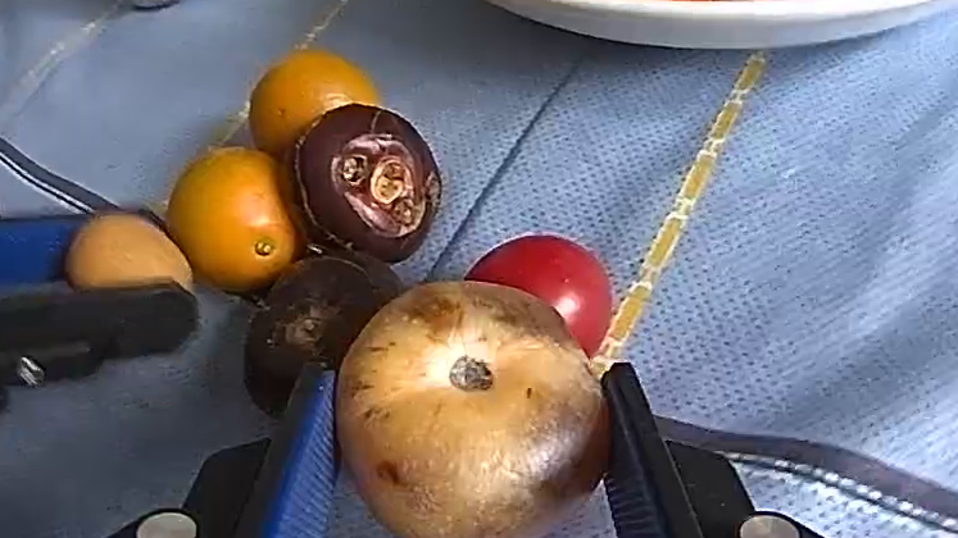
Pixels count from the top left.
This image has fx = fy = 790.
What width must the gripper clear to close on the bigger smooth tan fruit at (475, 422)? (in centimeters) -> about 4.0 cm
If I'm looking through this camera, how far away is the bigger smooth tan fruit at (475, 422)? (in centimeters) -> about 10.4 cm
